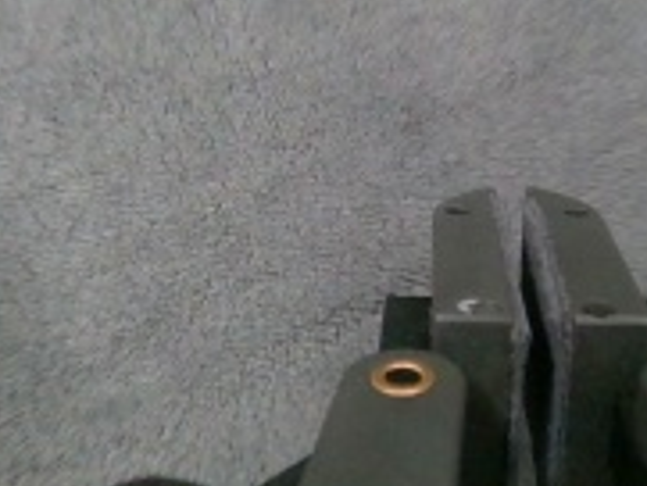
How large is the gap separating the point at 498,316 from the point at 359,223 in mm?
64

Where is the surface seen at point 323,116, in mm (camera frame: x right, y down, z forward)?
(1, -25, 150)

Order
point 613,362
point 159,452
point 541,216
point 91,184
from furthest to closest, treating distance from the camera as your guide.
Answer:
point 91,184 > point 159,452 > point 541,216 > point 613,362

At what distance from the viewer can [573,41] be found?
15.2cm

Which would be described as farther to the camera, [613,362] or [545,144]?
[545,144]

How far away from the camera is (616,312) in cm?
7.2

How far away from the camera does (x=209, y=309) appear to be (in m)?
0.134

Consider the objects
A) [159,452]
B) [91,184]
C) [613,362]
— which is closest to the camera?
[613,362]

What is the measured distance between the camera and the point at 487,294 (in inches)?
3.11

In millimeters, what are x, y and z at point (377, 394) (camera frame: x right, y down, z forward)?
(5, 13, 69)

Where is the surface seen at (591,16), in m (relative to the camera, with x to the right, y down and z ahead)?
(0.056, -0.048, 0.155)

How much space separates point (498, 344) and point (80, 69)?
4.74 inches

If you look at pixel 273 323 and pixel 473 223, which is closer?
pixel 473 223

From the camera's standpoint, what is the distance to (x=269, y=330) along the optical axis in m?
0.130

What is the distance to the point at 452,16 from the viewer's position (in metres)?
0.159

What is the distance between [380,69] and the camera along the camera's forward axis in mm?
154

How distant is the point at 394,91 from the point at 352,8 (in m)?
0.025

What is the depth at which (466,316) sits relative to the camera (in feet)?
0.249

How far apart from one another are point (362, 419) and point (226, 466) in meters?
0.056

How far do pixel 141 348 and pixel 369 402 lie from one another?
0.238 feet

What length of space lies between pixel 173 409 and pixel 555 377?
0.069m

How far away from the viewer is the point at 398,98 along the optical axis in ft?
0.493

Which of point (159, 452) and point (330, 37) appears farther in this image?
point (330, 37)
